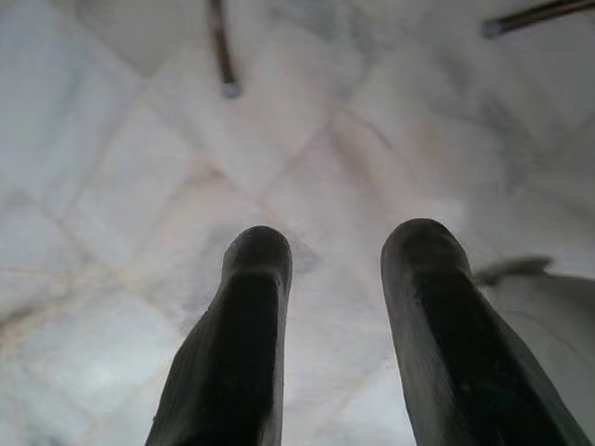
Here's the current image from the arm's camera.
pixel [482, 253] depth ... 0.58 meters
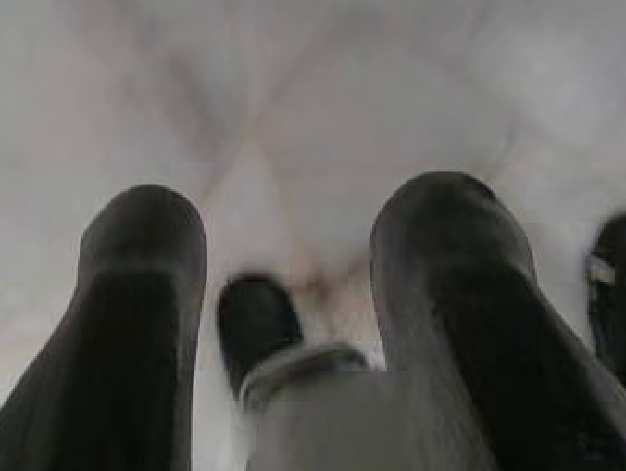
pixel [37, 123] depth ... 0.58 meters
